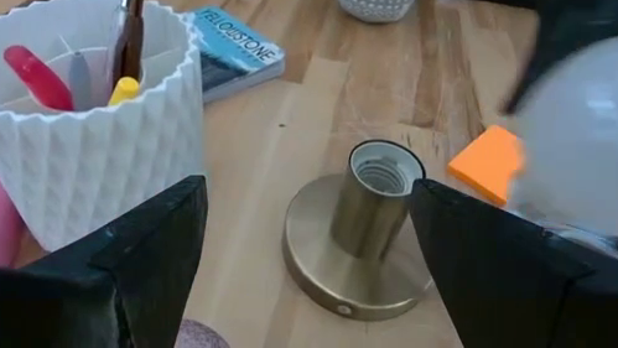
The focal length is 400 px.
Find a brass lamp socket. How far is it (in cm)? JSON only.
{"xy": [364, 217], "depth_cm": 22.1}
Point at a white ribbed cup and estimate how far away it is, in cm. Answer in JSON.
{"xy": [74, 138], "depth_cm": 16.4}
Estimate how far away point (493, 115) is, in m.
0.362
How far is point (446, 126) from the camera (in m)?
0.348
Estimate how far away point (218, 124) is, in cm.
33.9
